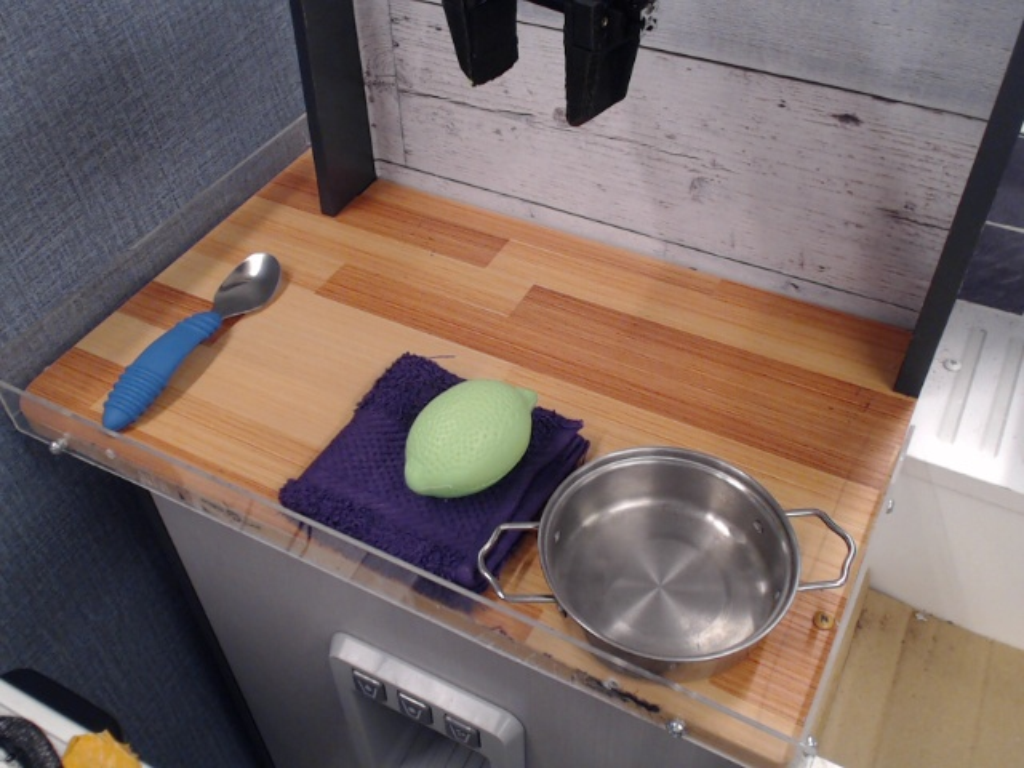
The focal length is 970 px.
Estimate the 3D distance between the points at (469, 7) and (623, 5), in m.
0.076
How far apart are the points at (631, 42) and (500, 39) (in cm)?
6.8
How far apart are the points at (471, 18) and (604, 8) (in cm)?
7.1
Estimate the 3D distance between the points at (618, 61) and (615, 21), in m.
0.029
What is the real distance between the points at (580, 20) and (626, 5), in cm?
1.6
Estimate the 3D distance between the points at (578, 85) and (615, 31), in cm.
2.4
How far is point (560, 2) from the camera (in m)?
0.352
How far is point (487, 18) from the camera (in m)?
0.392
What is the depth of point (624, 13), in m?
0.334
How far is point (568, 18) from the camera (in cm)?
34.1
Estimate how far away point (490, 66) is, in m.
0.405
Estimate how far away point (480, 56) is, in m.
0.399
